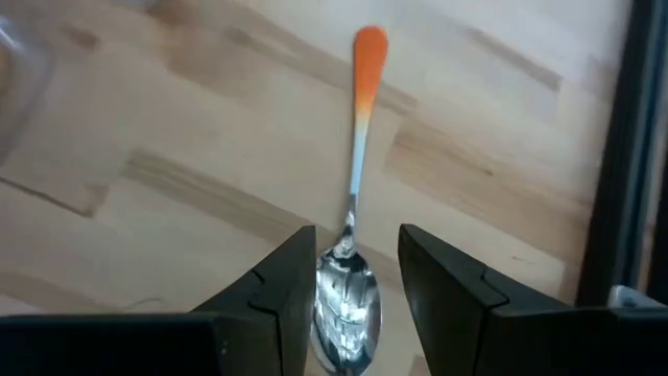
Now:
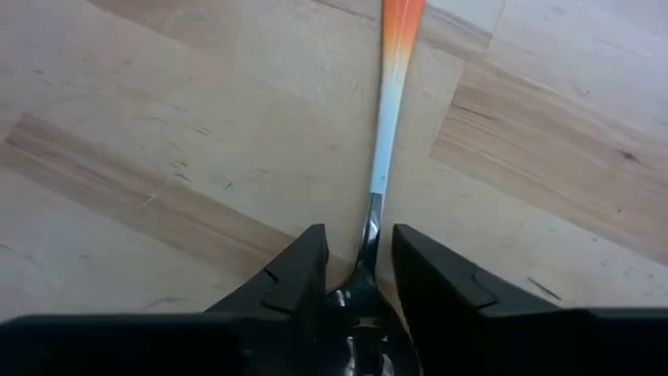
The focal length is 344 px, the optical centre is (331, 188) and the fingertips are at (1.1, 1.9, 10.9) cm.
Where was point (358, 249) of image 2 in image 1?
[341, 226]
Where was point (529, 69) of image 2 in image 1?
[439, 122]
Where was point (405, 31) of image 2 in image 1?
[368, 98]
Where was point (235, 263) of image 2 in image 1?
[268, 233]
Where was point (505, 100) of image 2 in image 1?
[424, 140]
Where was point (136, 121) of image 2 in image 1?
[208, 151]
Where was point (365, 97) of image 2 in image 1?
[344, 138]
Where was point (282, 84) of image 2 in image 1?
[295, 129]
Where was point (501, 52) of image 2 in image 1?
[423, 112]
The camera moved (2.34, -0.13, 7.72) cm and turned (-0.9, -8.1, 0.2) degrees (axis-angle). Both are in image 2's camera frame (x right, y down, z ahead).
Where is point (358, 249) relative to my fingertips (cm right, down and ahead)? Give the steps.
Match in image 1: (341, 226)
Lens distortion: small
Without the rotation = (341, 226) rotated by (0.9, 8.1, -0.2) degrees = (390, 221)
Shift in x = 390 - 358 = 32 px
Pixels from centre = 390 - 331 = 59 px
Depth = (focal length * move right - pixels from centre * move ahead) / shift = (344 * 2.34 - 59 * 7.72) / 32 = (804.96 - 455.48) / 32 = 349.48 / 32 = 10.9 cm
Right of the camera = (x - centre x) * depth / focal length = (358 - 331) * 10.9 / 344 = 0.9 cm
Down from the camera = (y - centre y) * depth / focal length = (249 - 188) * 10.9 / 344 = 1.9 cm
Offset = (right, down, depth) - fingertips = (0.9, 1.9, 10.9) - (1.1, 1.9, 10.9) = (-0.2, 0.0, 0.0) cm
Between the fingers? yes
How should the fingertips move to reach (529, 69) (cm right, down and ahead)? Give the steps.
Match in image 1: (439, 122)
Lens distortion: small
Without the rotation = (439, 122) rotated by (0.9, 8.1, -0.2) degrees = (496, 112)
Shift in y = 112 - 69 = 43 px
Pixels from centre = 112 - 188 = -76 px
Depth = (focal length * move down - pixels from centre * move ahead) / shift = (344 * (-0.13) - (-76) * 7.72) / 43 = (-44.72 - (-586.72)) / 43 = 542 / 43 = 12.6 cm
Right of the camera ~ 7.4 cm
Down from the camera ~ -4.4 cm
Offset = (right, down, depth) - fingertips = (7.4, -4.4, 12.6) - (1.1, 1.9, 10.9) = (6.3, -6.3, 1.7) cm
Between the fingers? no
